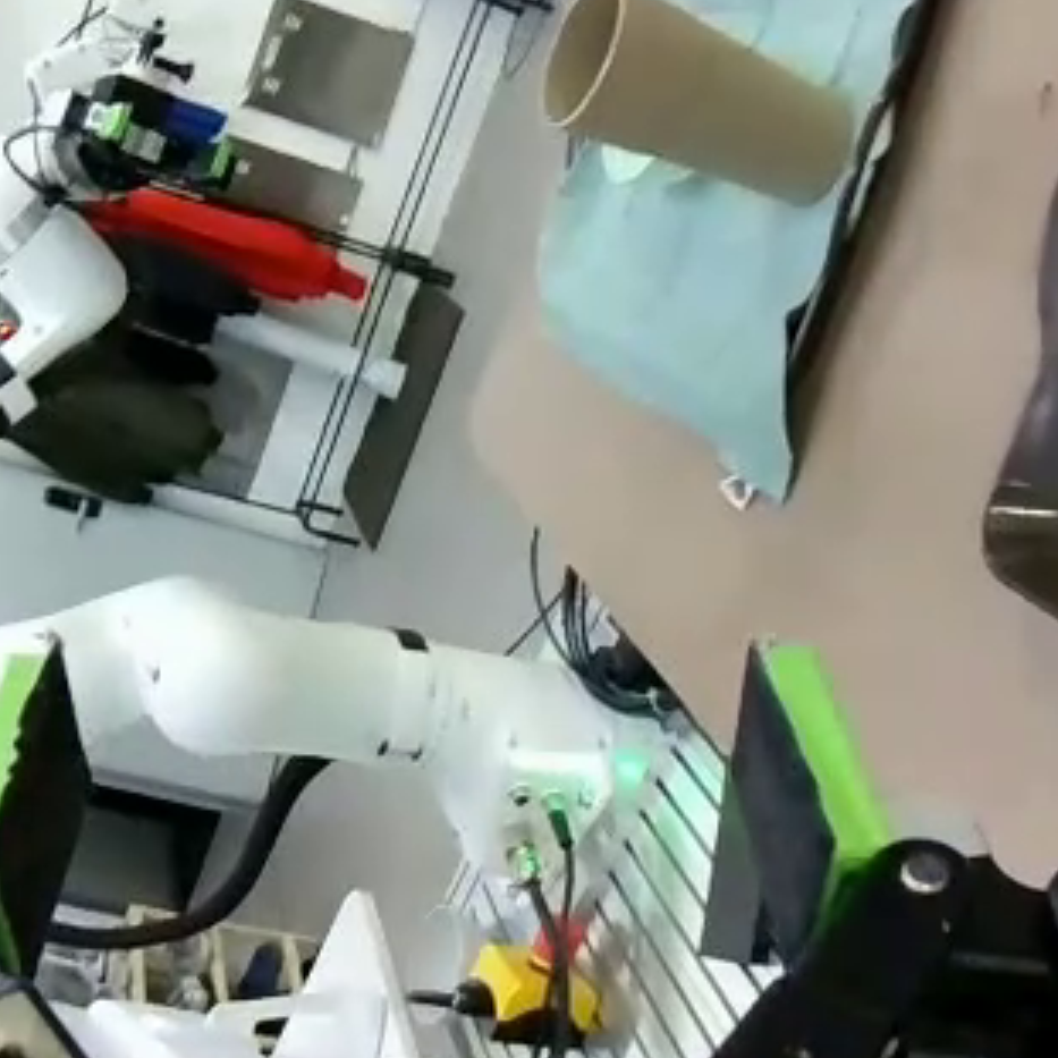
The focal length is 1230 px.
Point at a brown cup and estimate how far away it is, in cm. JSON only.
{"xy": [648, 79], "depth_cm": 58.7}
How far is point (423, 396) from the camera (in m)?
4.037
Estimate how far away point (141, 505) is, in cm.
413.2
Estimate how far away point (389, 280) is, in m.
4.198
